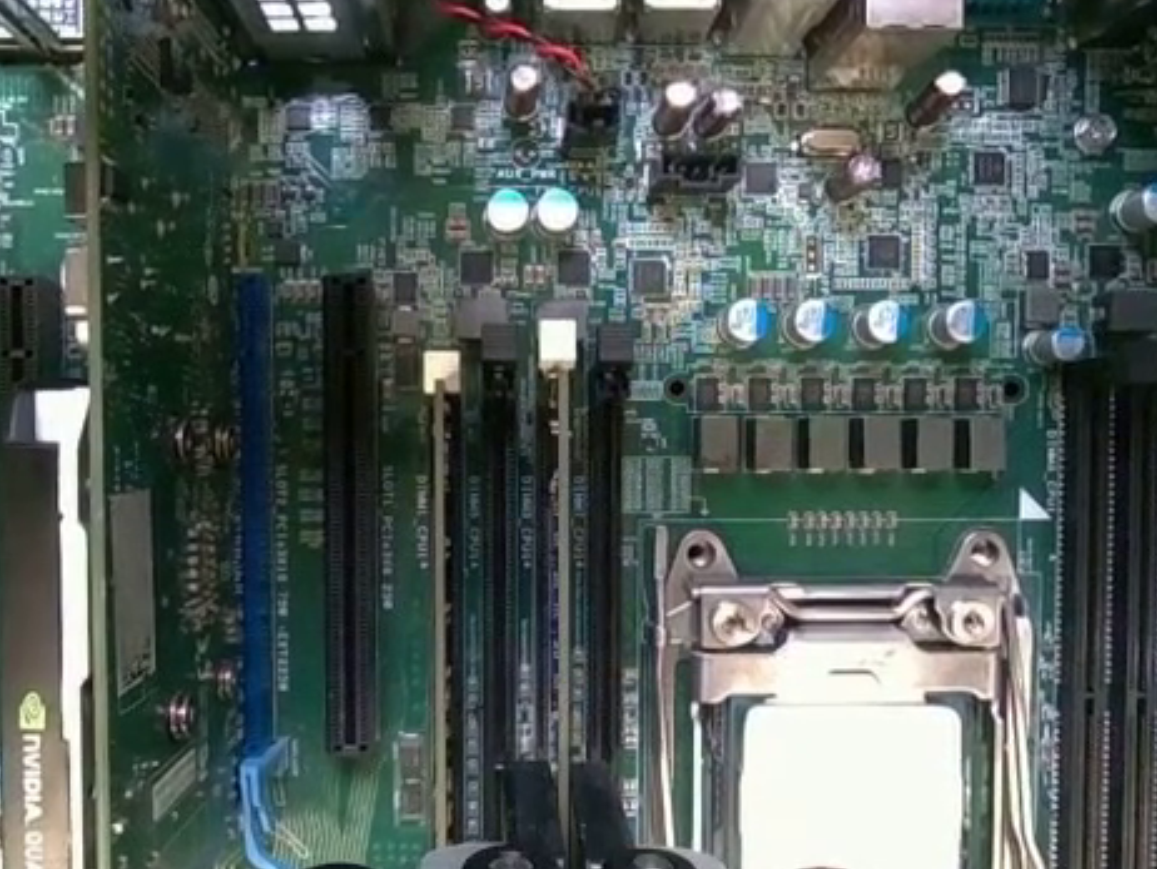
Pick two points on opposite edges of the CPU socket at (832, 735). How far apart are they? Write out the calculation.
Physical size ≈ 7.4 cm
Edges: (657, 735), (1035, 735)
Size in pixels = 1035 - 657 = 378 px
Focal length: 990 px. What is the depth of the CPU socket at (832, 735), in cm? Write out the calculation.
Distance from the camera = focal length * physical size / size in pixels = 990 * 7.4 / 378 = 19.4 cm
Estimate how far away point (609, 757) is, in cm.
19.1
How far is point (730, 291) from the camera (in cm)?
19.1
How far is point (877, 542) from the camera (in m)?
0.193
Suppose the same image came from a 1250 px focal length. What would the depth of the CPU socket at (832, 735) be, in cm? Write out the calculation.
Distance from the camera = focal length * physical size / size in pixels = 1250 * 7.4 / 378 = 24.5 cm
